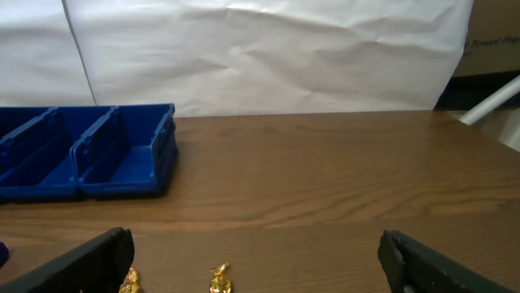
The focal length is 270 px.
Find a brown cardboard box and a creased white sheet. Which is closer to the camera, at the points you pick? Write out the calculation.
Brown cardboard box: pixel (491, 50), depth ≈ 61.7 cm
Creased white sheet: pixel (231, 57), depth ≈ 54.6 cm
Compare the depths: 54.6 < 61.7
Answer: creased white sheet
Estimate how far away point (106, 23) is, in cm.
49.0
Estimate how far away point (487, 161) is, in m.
0.460
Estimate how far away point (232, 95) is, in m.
0.588
